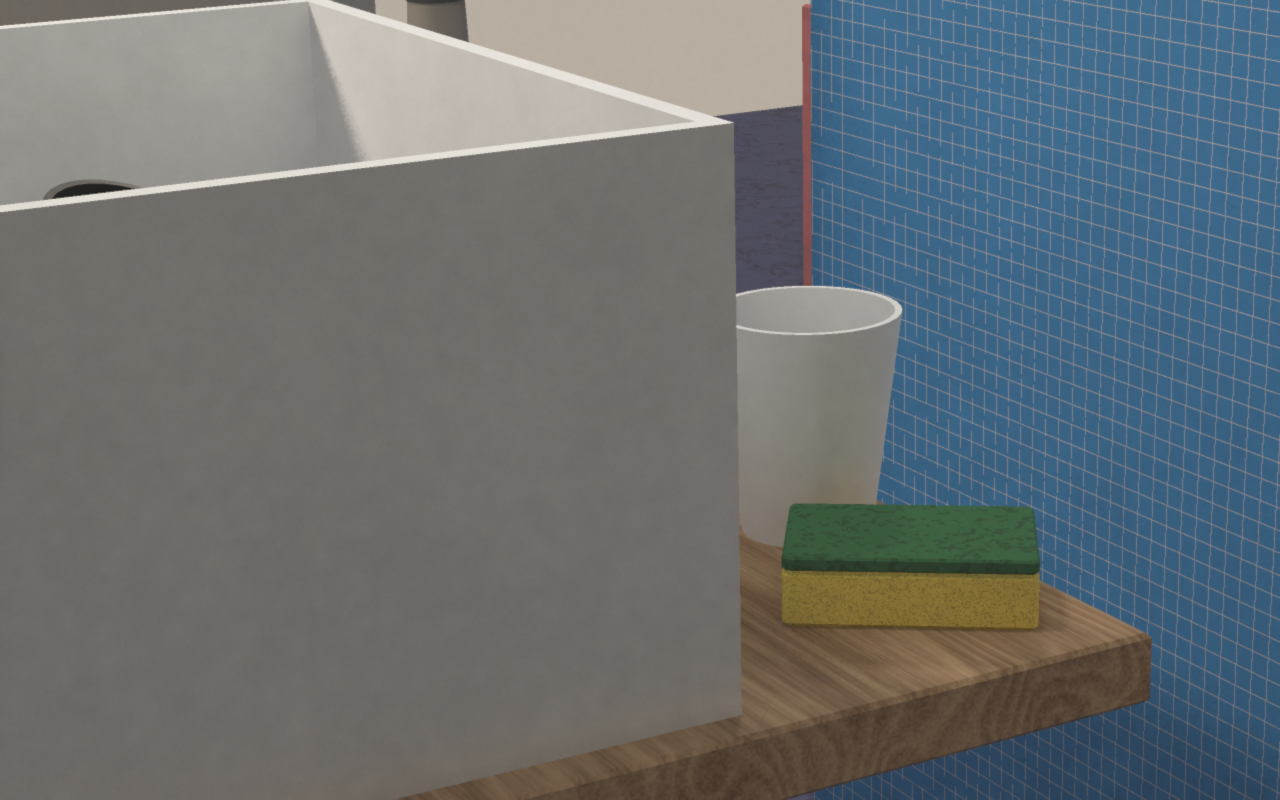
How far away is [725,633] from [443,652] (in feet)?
0.366

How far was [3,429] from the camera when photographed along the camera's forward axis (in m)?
0.753

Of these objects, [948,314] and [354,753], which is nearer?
[354,753]

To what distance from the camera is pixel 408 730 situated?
845 millimetres

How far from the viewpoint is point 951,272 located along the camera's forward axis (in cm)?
167.9

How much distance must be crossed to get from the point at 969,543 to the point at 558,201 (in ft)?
0.861

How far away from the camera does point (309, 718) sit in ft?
2.710

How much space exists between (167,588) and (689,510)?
7.49 inches

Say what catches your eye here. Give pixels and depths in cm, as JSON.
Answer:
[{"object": "cup", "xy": [811, 399], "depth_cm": 104.6}]

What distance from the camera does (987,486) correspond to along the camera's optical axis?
66.22 inches

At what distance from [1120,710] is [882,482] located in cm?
28.4

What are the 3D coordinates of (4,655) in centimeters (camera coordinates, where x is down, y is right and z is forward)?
(8.0, -19.8, 77.1)

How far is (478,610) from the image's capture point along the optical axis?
2.776ft

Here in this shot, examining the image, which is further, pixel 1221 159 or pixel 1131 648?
pixel 1221 159

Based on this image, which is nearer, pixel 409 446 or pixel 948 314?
pixel 409 446

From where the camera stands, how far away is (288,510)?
0.804 m

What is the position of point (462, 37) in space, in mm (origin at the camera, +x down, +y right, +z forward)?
(-178, -87, 1213)

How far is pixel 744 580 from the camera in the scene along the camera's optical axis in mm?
1041
